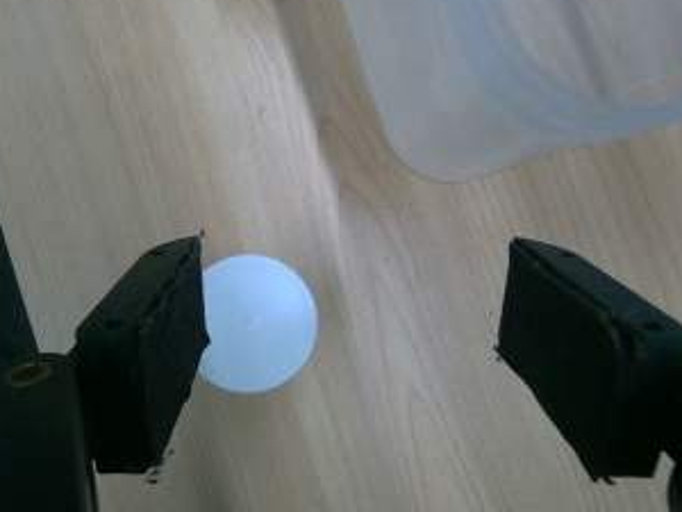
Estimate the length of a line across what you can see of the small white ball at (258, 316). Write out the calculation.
Actual size ≈ 4.0 cm
Edges: (255, 393), (262, 254)
Size in the image = √((262 − 255)² + (393 − 254)²) = 139 px
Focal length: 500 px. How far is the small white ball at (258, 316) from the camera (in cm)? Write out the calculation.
Depth = focal length × actual size / size in the image = 500 × 4.0 / 139 = 14.4 cm
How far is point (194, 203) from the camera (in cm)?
19.9
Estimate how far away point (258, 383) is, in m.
0.14
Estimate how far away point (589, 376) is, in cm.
7.5
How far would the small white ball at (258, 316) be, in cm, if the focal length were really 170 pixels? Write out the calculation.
Depth = focal length × actual size / size in the image = 170 × 4.0 / 139 = 4.9 cm
